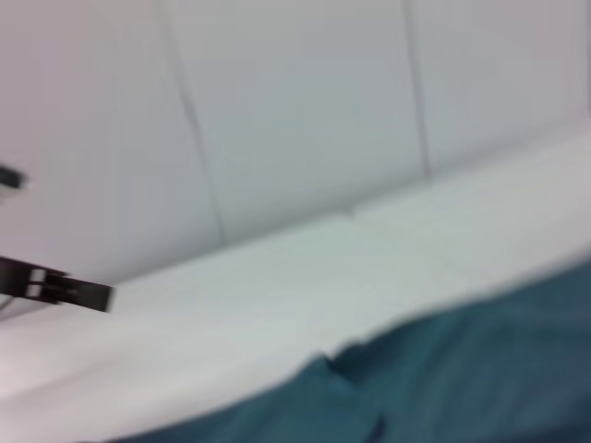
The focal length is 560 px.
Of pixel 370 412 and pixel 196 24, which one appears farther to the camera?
pixel 196 24

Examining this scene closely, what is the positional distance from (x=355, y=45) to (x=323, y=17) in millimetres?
75

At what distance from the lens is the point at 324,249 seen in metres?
0.81

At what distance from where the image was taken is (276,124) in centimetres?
96.7

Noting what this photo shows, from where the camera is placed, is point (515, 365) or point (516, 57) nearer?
point (515, 365)

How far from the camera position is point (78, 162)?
33.84 inches

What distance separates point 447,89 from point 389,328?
0.62 m

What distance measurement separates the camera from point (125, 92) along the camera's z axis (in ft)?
2.81

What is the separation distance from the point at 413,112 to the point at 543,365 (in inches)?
25.80

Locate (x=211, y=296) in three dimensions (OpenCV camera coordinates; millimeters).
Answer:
(-120, 98, 752)

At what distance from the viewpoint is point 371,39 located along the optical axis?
0.96m

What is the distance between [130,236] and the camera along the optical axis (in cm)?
92.6

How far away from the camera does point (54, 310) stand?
2.700ft

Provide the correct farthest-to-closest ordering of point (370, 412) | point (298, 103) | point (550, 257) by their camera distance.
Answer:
point (298, 103) → point (550, 257) → point (370, 412)

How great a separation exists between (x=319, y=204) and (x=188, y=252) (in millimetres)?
254

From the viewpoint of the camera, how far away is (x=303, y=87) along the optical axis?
37.82 inches

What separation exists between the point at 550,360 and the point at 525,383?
37 millimetres

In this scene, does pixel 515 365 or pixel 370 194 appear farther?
pixel 370 194

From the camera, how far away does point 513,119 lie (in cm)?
110.3

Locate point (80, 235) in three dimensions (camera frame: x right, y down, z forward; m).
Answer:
(-0.347, 0.019, 0.891)

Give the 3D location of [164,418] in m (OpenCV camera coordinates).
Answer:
(-0.128, 0.184, 0.533)

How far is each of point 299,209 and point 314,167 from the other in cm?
8.4

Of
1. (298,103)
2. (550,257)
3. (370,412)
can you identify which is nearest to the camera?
(370,412)
